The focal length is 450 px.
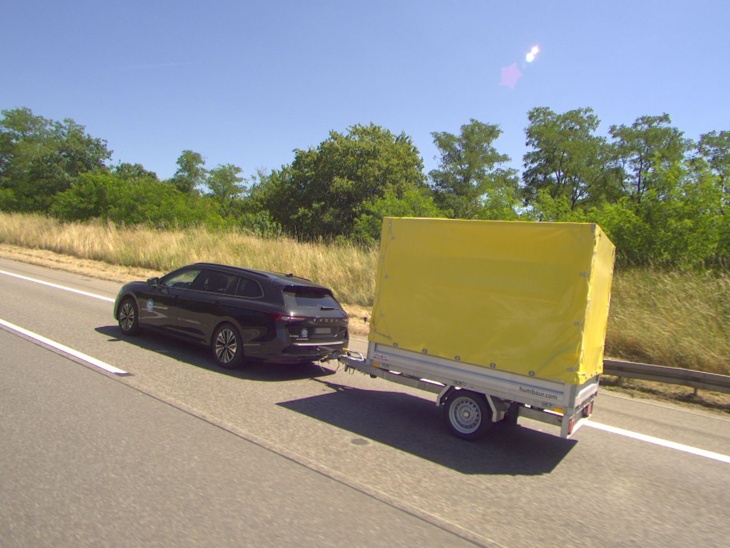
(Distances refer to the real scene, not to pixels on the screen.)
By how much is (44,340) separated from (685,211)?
1717 centimetres

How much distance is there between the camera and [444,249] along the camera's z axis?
4848mm

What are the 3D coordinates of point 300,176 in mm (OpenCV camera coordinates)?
(-4391, -6447, 31386)

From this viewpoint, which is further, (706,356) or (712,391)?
(706,356)

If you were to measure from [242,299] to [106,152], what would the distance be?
178 ft

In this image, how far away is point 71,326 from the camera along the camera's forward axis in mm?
8409

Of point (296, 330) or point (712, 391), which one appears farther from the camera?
point (712, 391)

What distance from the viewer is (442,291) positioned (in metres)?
4.79

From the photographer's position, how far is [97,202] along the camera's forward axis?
37.7 metres

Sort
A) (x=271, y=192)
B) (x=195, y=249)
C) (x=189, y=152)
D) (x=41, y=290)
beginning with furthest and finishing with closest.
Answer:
(x=189, y=152) > (x=271, y=192) > (x=195, y=249) > (x=41, y=290)

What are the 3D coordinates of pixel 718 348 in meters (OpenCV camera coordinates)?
(7.83, 1.58, 9.52)

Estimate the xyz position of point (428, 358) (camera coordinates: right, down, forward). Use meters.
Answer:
(0.69, 0.88, 4.80)

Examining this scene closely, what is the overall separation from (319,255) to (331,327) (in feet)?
43.4

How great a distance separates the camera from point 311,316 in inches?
229

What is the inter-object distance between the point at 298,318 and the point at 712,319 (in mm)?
10275

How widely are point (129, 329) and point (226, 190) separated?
34.2 meters

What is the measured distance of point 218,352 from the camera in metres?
7.60

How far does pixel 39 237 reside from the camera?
33.7 m

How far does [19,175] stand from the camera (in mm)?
54555

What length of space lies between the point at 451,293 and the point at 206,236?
71.8ft

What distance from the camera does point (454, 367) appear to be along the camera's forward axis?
469cm

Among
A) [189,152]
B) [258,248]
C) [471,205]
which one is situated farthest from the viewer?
[189,152]

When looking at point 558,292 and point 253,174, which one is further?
point 253,174
